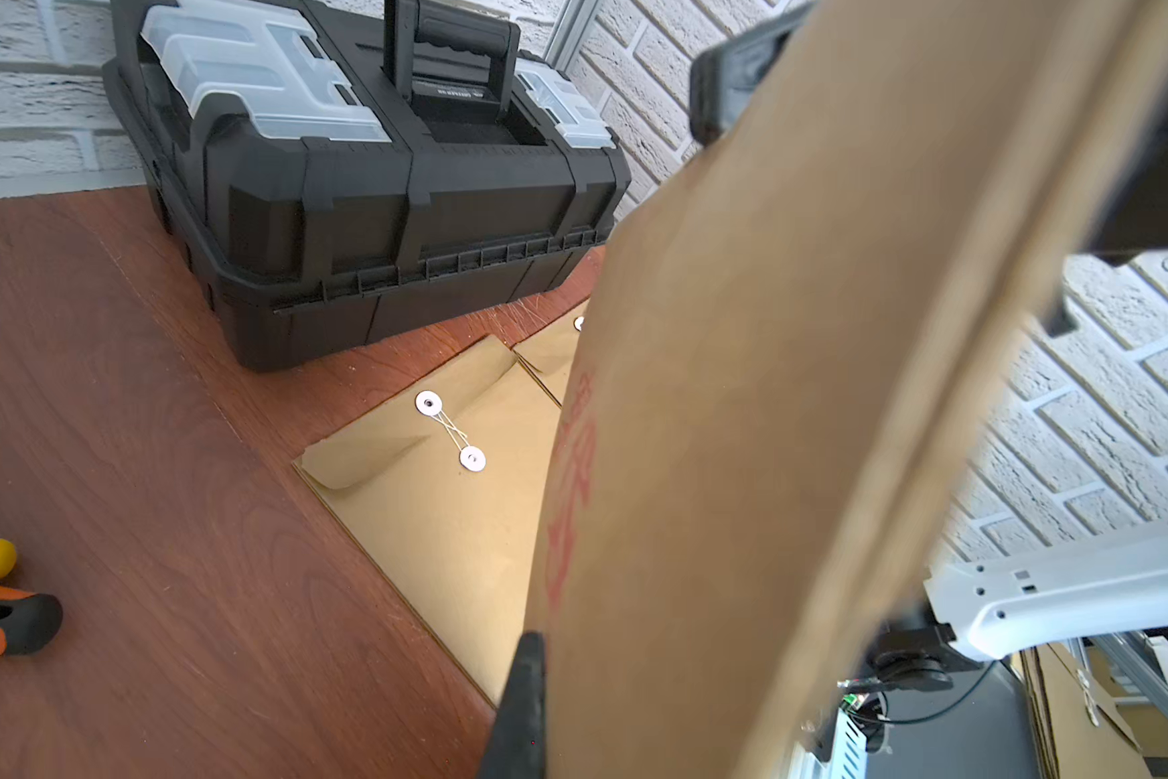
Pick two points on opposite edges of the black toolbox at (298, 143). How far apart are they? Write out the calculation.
True span ≈ 37.5 cm
Opposite edges: (149, 188), (549, 70)
Apparent span = sqrt((549 - 149)^2 + (188 - 70)^2) = 417 px
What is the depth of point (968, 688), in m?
0.588
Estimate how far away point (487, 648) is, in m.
0.338
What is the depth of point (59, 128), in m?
0.371
